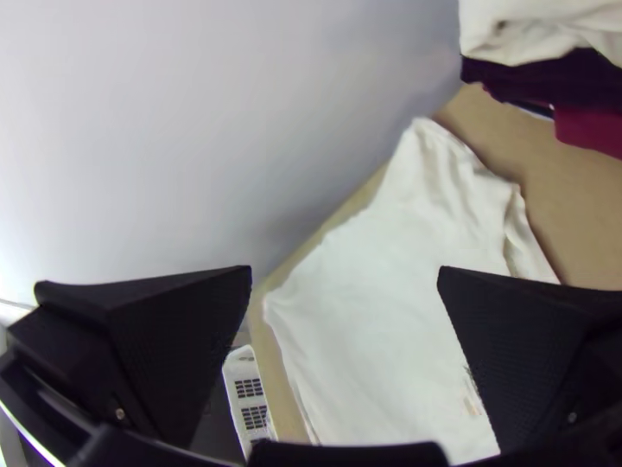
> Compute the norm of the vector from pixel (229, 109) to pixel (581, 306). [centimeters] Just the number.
42.6
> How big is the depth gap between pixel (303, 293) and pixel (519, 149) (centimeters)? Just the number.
36.8
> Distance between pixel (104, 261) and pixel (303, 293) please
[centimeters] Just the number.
52.4
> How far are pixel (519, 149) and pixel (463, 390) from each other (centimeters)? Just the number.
31.5
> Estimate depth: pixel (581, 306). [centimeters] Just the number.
3.8
